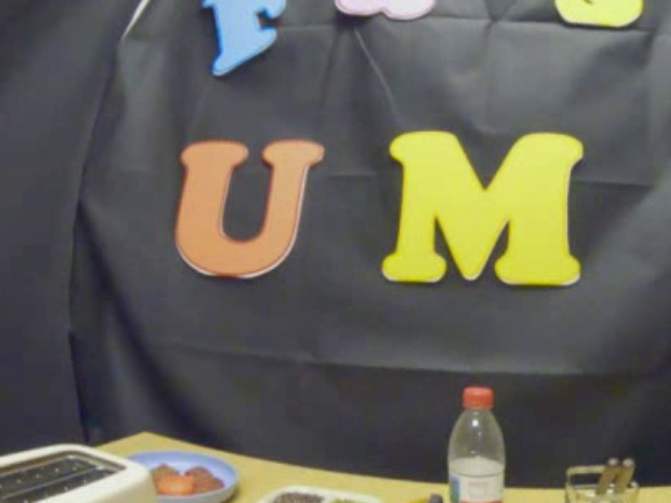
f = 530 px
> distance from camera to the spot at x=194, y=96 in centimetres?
119.8 centimetres
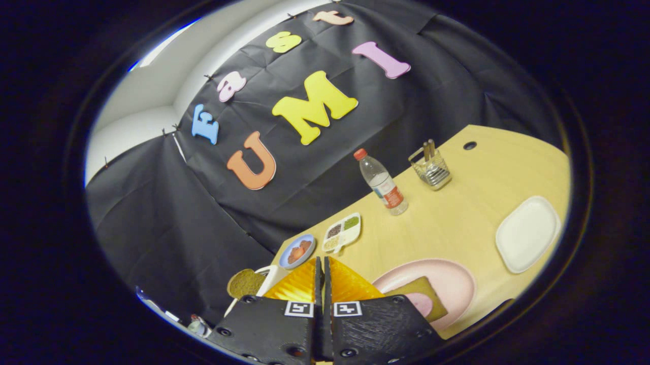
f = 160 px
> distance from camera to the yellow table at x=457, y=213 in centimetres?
28.1 centimetres
